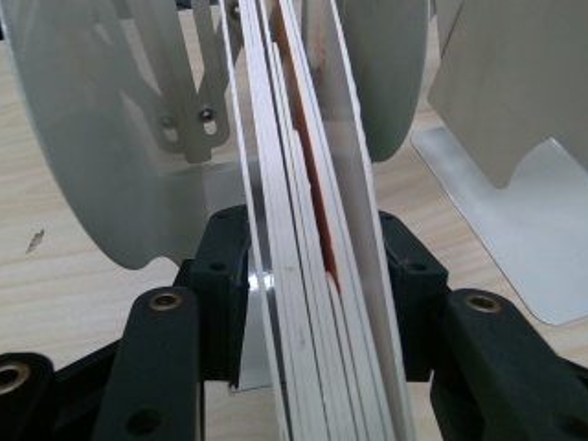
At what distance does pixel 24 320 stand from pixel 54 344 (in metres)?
0.023

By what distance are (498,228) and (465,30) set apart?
10.6 centimetres

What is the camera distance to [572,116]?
16.4 centimetres

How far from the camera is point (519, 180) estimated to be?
0.244m

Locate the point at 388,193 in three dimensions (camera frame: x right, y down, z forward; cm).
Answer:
(5.5, -1.6, 23.9)

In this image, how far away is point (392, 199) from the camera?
23.7 centimetres

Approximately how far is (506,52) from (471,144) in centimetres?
5.3

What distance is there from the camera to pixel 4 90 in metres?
0.291

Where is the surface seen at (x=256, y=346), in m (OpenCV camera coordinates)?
(-0.018, 0.060, 0.188)

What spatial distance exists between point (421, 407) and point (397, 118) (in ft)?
0.418

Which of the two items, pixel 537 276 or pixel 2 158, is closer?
pixel 537 276

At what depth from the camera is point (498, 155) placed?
20.9 cm

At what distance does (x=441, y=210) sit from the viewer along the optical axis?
23.3 cm

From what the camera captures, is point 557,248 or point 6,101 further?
point 6,101

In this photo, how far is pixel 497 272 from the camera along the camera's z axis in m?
0.212

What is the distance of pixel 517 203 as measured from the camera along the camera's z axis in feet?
0.772

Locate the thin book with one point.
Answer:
(311, 228)

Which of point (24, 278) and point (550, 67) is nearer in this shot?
point (550, 67)
